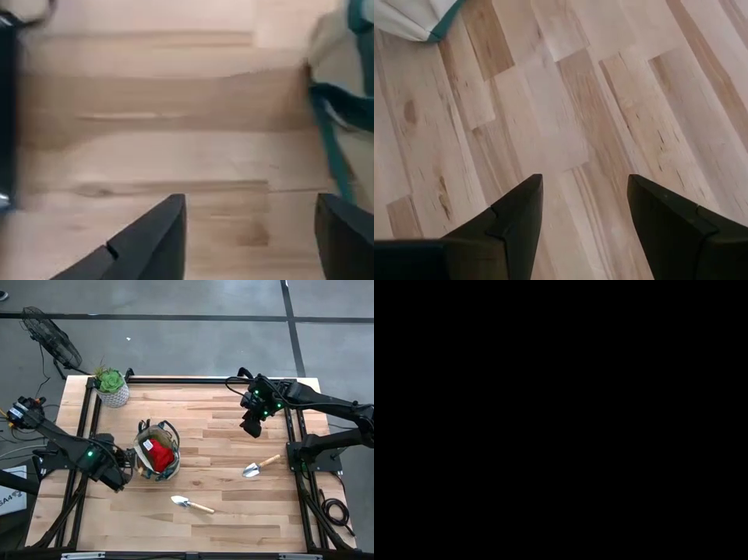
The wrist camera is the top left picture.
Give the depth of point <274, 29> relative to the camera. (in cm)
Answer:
27.2 cm
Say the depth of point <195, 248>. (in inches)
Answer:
10.6 in
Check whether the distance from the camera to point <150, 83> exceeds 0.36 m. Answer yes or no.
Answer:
no
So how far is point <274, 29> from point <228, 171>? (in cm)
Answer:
10.4 cm
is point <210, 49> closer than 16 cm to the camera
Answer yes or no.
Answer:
no
